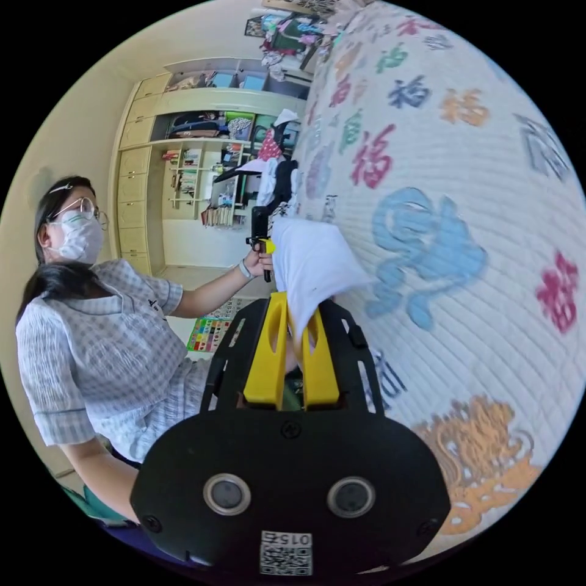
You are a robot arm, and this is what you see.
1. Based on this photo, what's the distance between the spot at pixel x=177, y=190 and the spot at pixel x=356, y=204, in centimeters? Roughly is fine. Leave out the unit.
279
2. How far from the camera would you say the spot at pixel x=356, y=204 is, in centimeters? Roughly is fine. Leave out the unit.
23
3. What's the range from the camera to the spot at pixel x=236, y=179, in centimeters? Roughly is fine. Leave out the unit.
180
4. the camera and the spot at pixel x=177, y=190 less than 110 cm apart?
no
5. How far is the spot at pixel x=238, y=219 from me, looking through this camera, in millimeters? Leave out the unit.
2171
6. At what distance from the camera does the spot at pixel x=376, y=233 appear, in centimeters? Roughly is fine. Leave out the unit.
19
